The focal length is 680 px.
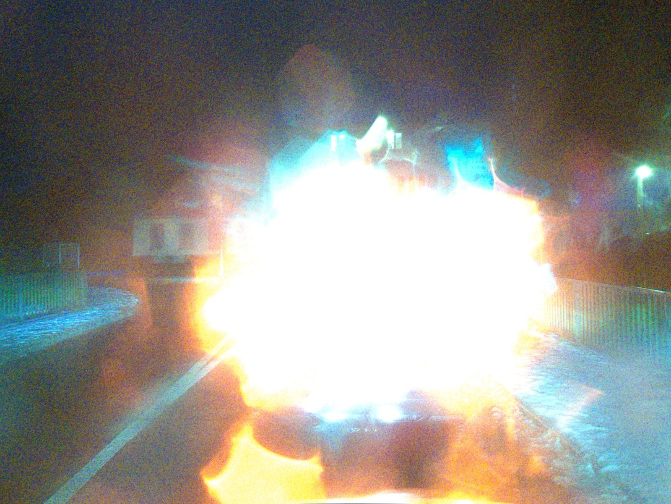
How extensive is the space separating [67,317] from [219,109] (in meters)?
63.9

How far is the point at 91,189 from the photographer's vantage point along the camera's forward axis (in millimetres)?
65642

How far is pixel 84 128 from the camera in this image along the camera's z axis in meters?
67.1

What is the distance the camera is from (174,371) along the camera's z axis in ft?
28.6

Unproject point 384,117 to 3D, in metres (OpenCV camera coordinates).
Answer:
(3.60, -9.40, 49.61)

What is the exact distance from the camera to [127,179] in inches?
2664

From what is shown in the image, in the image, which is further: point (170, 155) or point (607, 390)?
point (170, 155)

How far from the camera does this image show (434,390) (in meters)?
4.68

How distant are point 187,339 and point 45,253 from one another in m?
6.78

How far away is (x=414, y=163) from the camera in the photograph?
48616mm

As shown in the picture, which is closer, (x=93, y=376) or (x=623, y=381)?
(x=623, y=381)

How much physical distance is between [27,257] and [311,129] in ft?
107

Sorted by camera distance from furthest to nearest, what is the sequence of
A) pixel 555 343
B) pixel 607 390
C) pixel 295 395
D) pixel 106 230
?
pixel 106 230 > pixel 555 343 > pixel 607 390 > pixel 295 395

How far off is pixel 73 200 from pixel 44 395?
61.1 meters

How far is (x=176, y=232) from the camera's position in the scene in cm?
5059

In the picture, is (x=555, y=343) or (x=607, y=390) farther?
(x=555, y=343)

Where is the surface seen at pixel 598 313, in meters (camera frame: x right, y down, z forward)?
(3.71, 0.83, 9.48)

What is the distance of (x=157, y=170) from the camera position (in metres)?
68.4

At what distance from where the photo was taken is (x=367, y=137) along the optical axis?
49.5 metres

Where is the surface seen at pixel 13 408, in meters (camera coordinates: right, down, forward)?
(-3.24, 1.50, 6.91)

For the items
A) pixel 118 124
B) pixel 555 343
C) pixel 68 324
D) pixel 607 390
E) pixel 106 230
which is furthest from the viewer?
pixel 118 124

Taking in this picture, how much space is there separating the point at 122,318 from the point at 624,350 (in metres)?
11.2

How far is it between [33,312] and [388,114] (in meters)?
39.0
